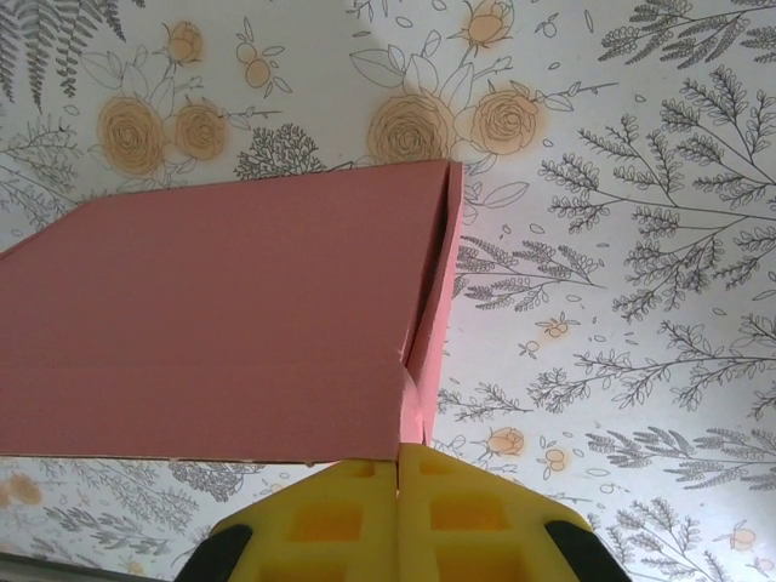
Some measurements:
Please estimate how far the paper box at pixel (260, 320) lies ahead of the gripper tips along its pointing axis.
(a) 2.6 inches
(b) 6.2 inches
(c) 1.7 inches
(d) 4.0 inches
c
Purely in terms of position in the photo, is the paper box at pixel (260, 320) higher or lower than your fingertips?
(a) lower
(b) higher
b
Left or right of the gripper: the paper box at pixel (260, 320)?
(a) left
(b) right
a
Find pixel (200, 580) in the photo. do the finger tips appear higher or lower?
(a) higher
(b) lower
a
